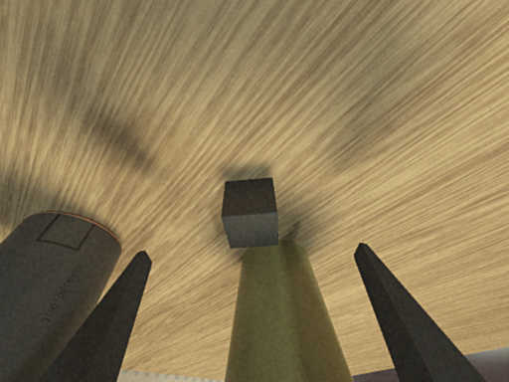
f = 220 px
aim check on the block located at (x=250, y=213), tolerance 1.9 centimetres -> yes
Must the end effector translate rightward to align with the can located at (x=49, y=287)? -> no
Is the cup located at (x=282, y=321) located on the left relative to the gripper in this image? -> no
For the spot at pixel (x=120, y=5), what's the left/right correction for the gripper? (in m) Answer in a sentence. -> The lateral move that lines the hand up with the spot at pixel (x=120, y=5) is 0.047 metres left.
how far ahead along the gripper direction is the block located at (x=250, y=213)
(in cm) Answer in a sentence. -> To be level with the block located at (x=250, y=213), the gripper must still advance 1.8 centimetres.
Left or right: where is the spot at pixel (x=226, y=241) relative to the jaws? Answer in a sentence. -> To bring the tool in line with the spot at pixel (x=226, y=241), nudge it left.
